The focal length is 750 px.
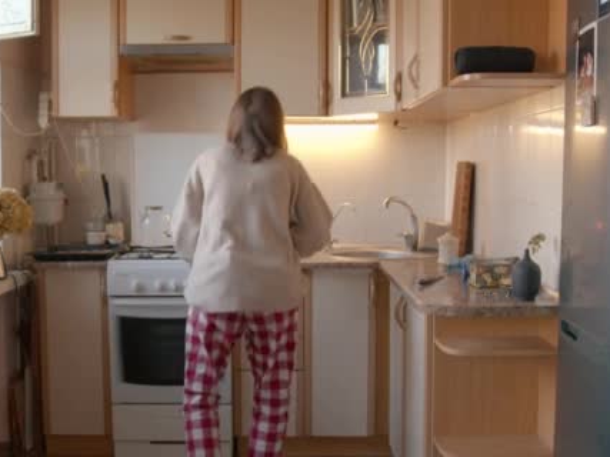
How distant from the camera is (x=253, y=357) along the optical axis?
8.23ft

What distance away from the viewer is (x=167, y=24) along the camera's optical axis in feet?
10.8

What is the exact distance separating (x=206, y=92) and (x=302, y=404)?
5.04 feet

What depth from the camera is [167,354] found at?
9.96 ft

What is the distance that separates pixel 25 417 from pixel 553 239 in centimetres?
227

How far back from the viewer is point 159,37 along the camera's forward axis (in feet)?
10.7

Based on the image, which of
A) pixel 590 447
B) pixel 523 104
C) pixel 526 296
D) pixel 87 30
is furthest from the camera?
pixel 87 30

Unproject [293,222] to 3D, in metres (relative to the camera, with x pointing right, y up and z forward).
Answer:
(-0.04, 0.02, 2.46)

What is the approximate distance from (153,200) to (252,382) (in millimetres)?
978

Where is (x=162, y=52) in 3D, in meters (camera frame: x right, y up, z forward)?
(-0.63, 0.78, 3.29)

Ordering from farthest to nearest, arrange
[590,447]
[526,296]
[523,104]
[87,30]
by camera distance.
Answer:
[87,30] > [523,104] > [526,296] > [590,447]

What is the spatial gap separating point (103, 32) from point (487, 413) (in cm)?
226

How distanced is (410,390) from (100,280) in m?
1.38

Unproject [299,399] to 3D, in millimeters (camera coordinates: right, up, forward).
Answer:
(-25, -715, 3144)

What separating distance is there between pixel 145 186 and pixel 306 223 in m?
1.27

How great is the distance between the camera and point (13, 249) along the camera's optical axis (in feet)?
10.2

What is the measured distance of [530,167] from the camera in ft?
8.00

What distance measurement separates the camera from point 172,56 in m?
3.33

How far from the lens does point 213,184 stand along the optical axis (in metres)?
2.32

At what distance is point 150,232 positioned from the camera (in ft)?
11.3

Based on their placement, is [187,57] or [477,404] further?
[187,57]

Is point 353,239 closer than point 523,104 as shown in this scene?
No

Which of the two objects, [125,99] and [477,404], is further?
[125,99]
